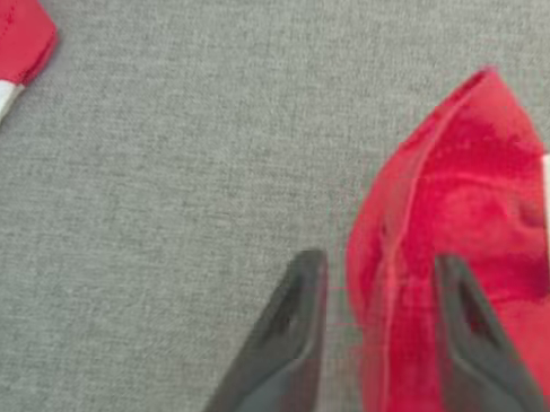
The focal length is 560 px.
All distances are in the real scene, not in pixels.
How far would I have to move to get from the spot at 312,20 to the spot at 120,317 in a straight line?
11.1cm.
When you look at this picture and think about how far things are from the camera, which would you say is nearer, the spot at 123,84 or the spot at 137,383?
The spot at 137,383.
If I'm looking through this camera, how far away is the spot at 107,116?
18.0cm.
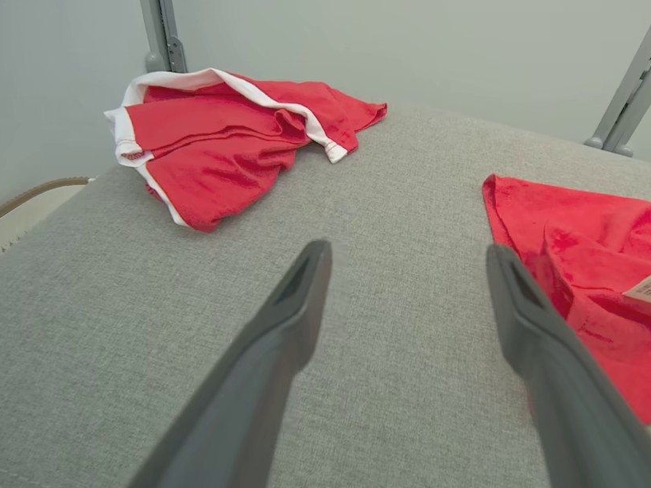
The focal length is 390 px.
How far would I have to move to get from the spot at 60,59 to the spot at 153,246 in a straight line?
54.7cm.
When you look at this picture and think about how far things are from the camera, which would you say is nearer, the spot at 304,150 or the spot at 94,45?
The spot at 304,150.
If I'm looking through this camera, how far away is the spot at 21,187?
65.2cm.
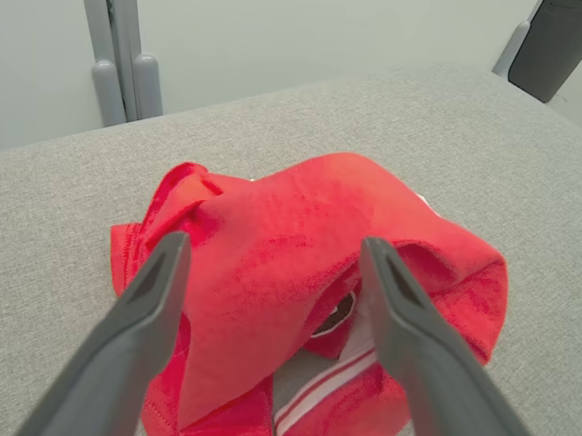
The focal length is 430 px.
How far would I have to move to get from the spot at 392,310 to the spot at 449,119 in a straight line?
47.1cm.
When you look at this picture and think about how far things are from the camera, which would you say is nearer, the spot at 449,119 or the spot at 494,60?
The spot at 449,119.
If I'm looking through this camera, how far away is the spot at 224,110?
46.3cm.
